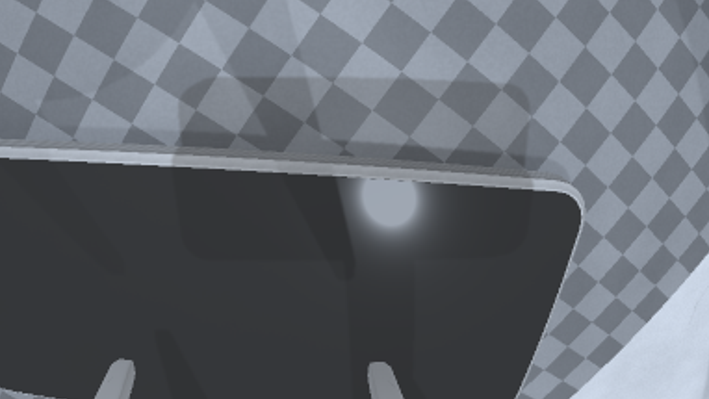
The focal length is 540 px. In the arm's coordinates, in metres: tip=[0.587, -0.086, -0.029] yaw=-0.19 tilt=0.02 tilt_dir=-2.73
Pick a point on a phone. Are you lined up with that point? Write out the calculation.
Phone: pixel (251, 275)
Where the gripper would land: (255, 306)
Gap right in the picture ≈ -0.001 m
Gap up in the picture ≈ 0.008 m
Picture right, in the arm's axes = (cos(yaw), sin(yaw)) = (cos(-0.19), sin(-0.19)) = (0.982, -0.189)
Picture up, in the arm's axes = (-sin(yaw), cos(yaw)) = (0.189, 0.982)
Move = gap right × picture right + gap up × picture up = -0.001 × (0.982, -0.189) + 0.008 × (0.189, 0.982) = (0.001, 0.008) m
New position = tip + move = (0.587, -0.086) + (0.001, 0.008) = (0.588, -0.078) m
Distance to move = √(0.001² + 0.008²) = 0.008 m
Lined up (within 0.02 m)? 0.008 < 0.02, so yes
